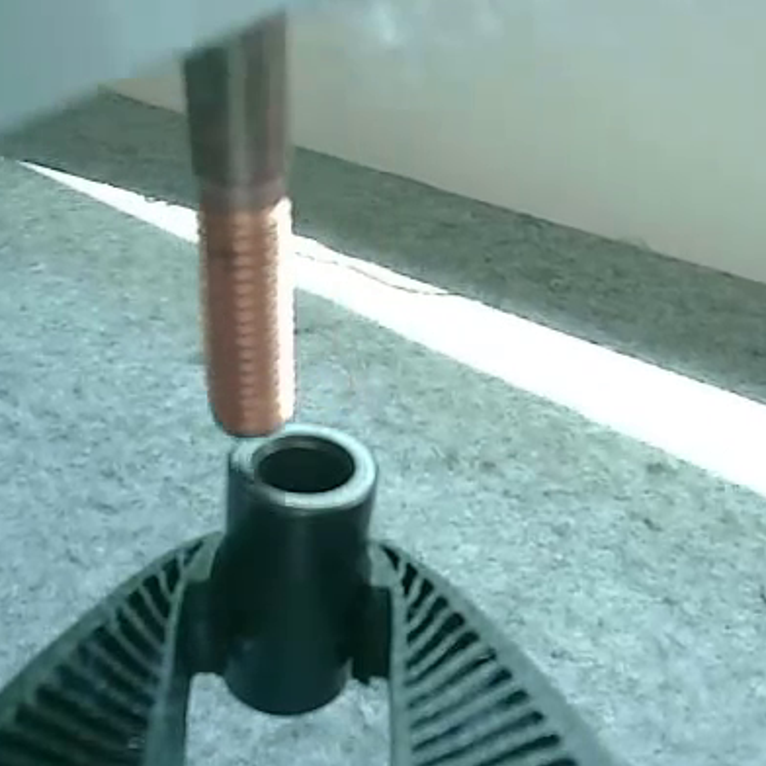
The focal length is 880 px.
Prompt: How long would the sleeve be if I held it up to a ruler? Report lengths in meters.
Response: Estimated 0.039 m.

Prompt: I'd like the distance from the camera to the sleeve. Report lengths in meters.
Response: Roughly 0.108 m.

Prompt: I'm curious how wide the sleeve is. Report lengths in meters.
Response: About 0.020 m.

